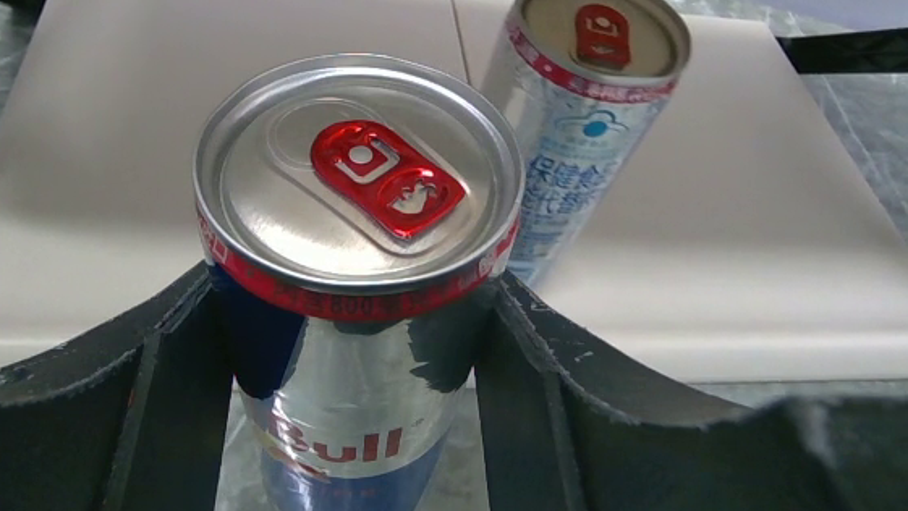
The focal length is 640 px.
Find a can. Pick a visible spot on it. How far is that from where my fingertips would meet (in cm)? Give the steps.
Where the fingertips would meet: pixel (362, 267), depth ≈ 14.9 cm
Can: pixel (589, 59), depth ≈ 17.0 cm
Ahead = object depth - fingertip depth = 17.0 - 14.9 = 2.1 cm
Right of the fingertips ≈ 6.0 cm
Down from the fingertips ≈ -5.3 cm
Distance = √(ahead² + right² + down²) = √(2.1² + 6.0² + (-5.3)²) = 8.3 cm
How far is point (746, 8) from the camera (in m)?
0.506
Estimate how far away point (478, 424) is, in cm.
26.3
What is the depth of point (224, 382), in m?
0.121
